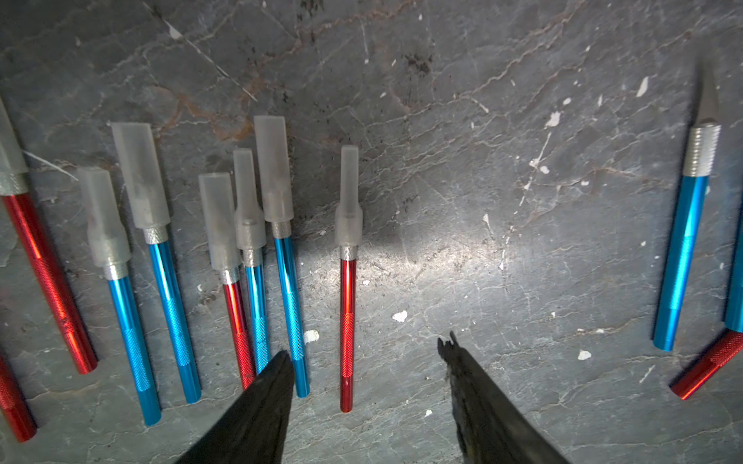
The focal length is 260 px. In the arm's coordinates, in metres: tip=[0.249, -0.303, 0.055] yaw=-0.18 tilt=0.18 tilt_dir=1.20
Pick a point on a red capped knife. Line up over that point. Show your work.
Red capped knife: pixel (347, 321)
Spot straight below the gripper: (368, 299)
Gap right in the image ~ -0.011 m
Gap up in the image ~ -0.007 m
Image right, in the arm's axes = (cos(yaw), sin(yaw)) = (cos(-0.18), sin(-0.18)) = (0.984, -0.179)
Image up, in the arm's axes = (-sin(yaw), cos(yaw)) = (0.179, 0.984)
Move = gap right * image right + gap up * image up = -0.011 * (0.984, -0.179) + (-0.007) * (0.179, 0.984) = (-0.012, -0.005) m
Goal = tip + move = (0.249, -0.303) + (-0.012, -0.005) = (0.237, -0.308) m
Length of the move = sqrt((-0.012)**2 + (-0.005)**2) = 0.013 m
Lined up to begin with (within 0.02 m)? 0.013 < 0.02, so yes
